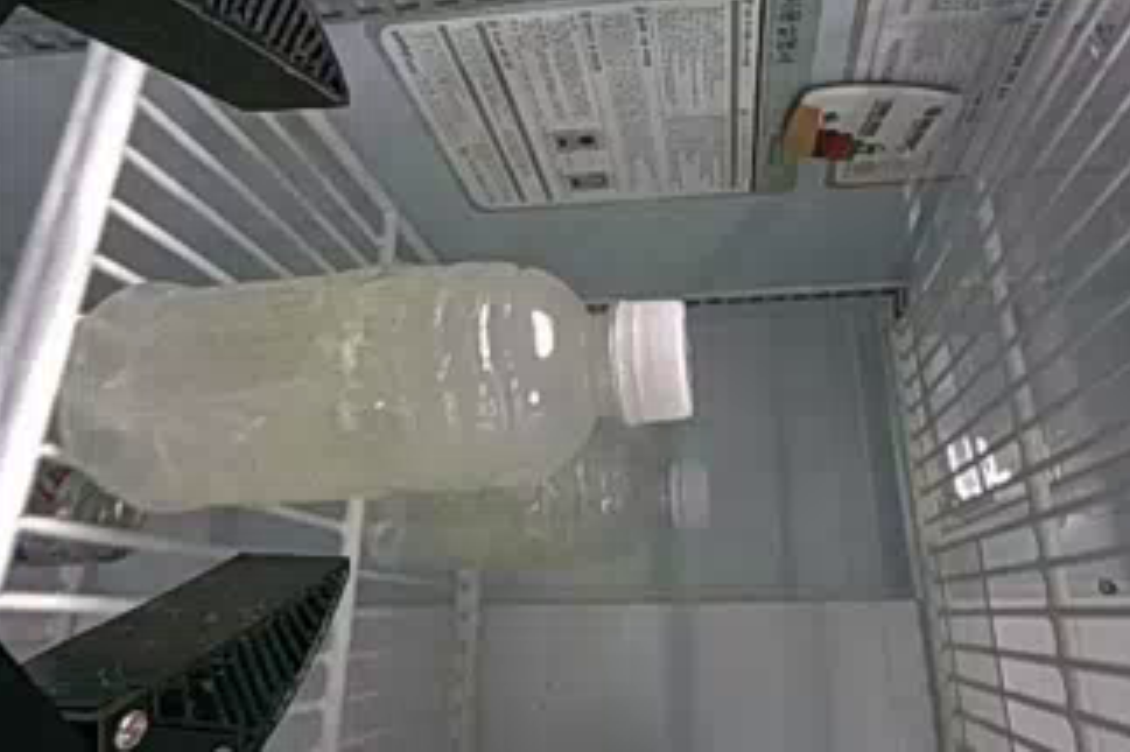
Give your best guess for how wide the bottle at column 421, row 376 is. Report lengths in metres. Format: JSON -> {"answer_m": 0.056}
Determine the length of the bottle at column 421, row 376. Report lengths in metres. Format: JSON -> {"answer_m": 0.153}
